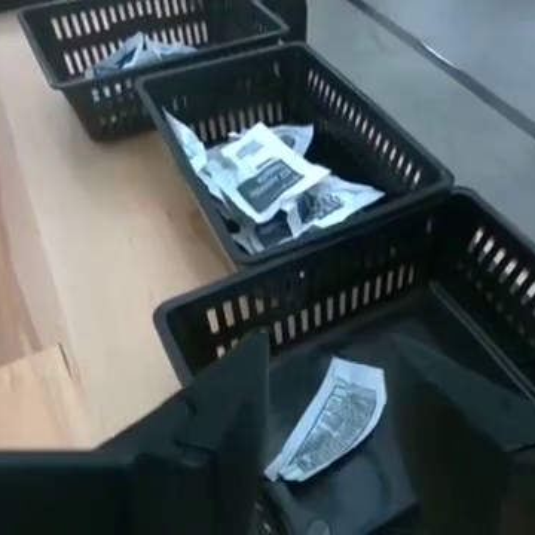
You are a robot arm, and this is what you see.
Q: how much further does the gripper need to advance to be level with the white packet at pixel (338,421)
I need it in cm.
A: 6.6 cm
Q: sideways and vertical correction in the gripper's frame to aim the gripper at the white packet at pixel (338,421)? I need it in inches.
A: right by 0.5 in / down by 2.8 in
